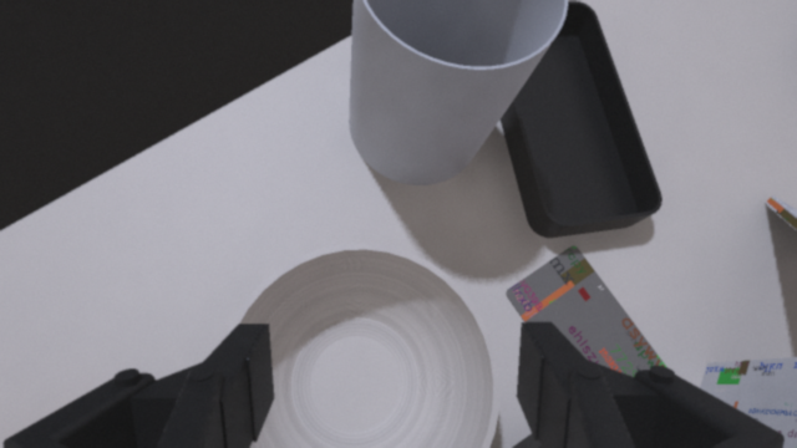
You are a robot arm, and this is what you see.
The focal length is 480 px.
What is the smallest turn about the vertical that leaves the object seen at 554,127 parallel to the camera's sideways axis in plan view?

80 degrees

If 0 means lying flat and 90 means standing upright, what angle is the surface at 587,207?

0 degrees

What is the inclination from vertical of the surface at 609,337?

90 degrees

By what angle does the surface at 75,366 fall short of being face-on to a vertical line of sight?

0 degrees

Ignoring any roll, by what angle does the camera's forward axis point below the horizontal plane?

70 degrees

